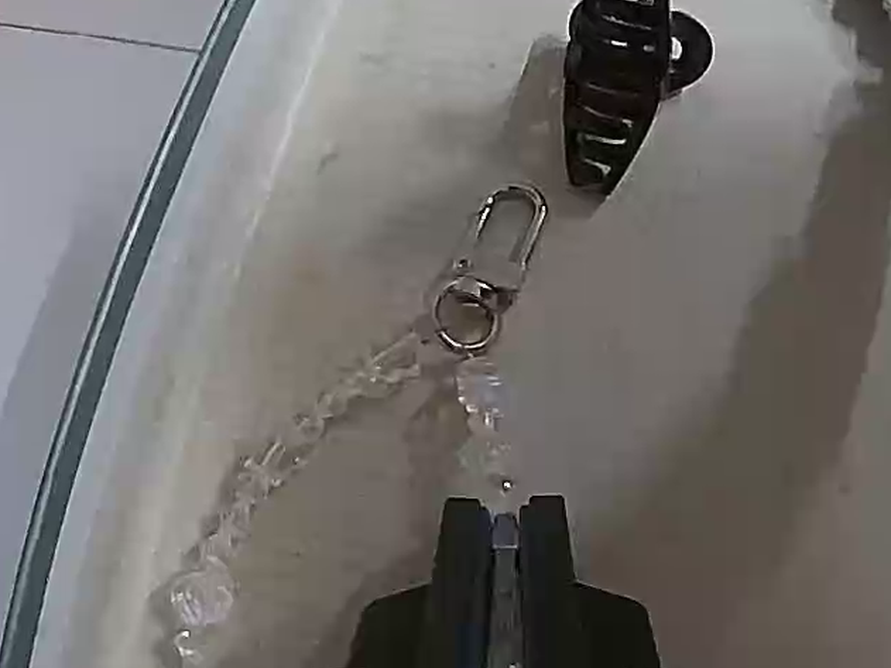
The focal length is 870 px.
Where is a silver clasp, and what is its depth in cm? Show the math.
Position in the image: (487, 269)
Opposite edges: (446, 348), (531, 187)
Apparent size = sqrt((531 - 446)^2 + (348 - 187)^2) = 182 px
Actual size ≈ 3.2 cm
Distance from the camera = focal length * actual size / apparent size = 870 * 3.2 / 182 = 15.3 cm
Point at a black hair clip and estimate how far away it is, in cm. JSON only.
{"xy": [637, 51], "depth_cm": 13.8}
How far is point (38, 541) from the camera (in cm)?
9.9
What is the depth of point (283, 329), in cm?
14.2
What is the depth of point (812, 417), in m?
0.136
